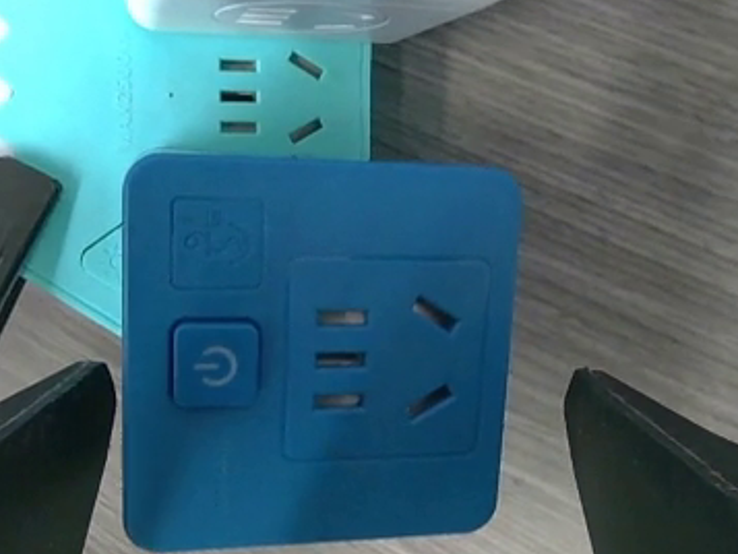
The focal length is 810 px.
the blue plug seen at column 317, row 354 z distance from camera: 13 cm
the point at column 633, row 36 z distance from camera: 17 cm
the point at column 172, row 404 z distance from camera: 13 cm
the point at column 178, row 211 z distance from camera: 12 cm
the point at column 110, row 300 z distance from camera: 16 cm
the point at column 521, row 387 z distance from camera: 19 cm
